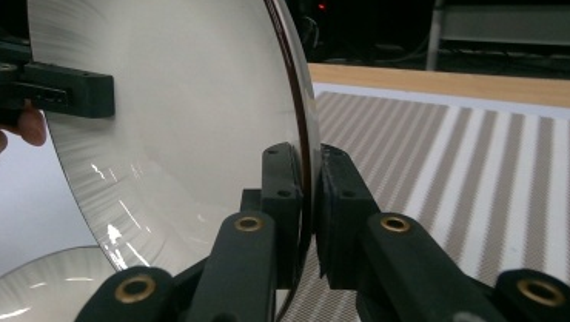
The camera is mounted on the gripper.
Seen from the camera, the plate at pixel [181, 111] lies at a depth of 166 millimeters.
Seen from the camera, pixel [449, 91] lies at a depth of 413 millimeters.
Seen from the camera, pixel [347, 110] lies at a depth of 391 millimeters.
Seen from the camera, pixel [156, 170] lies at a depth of 185 millimeters.
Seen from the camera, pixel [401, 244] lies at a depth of 64 millimeters.
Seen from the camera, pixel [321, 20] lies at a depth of 1827 millimeters.
